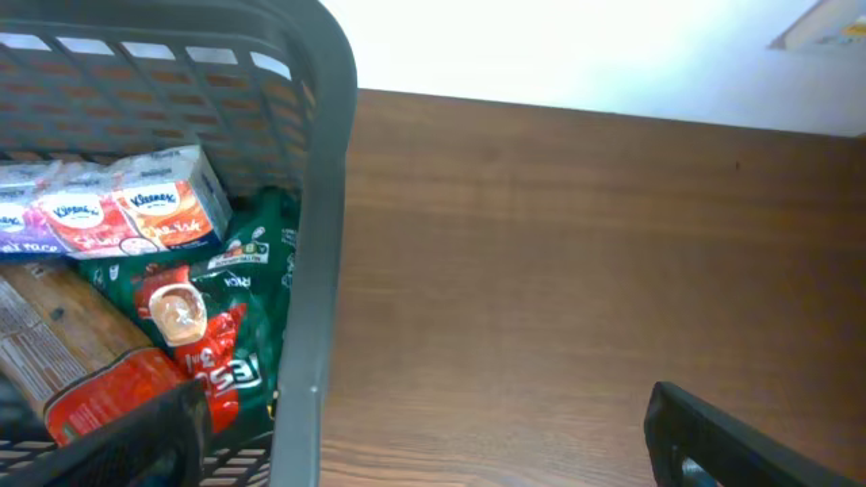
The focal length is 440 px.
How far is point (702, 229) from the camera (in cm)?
50.4
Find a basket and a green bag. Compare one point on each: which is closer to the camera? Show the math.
Basket: at (137, 76), depth ≈ 28.1 cm
Green bag: at (203, 296), depth ≈ 33.4 cm
Depths: 28.1 < 33.4
Answer: basket
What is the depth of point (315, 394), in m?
0.172
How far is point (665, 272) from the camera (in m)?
0.487
